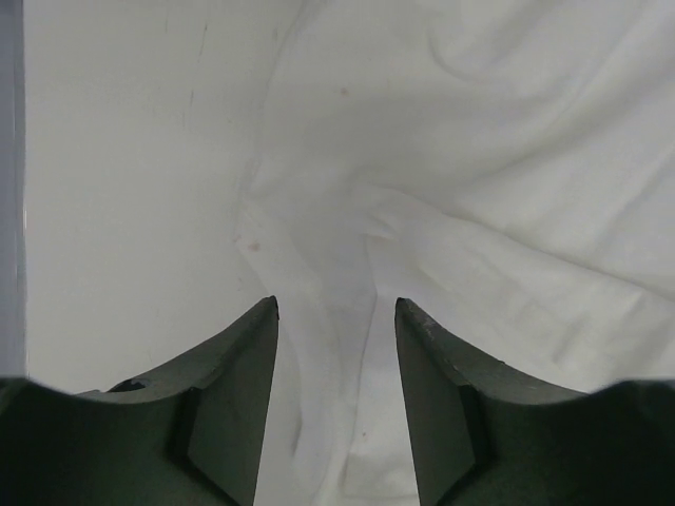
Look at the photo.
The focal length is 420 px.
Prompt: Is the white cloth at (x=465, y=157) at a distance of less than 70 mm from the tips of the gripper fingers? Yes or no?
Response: no

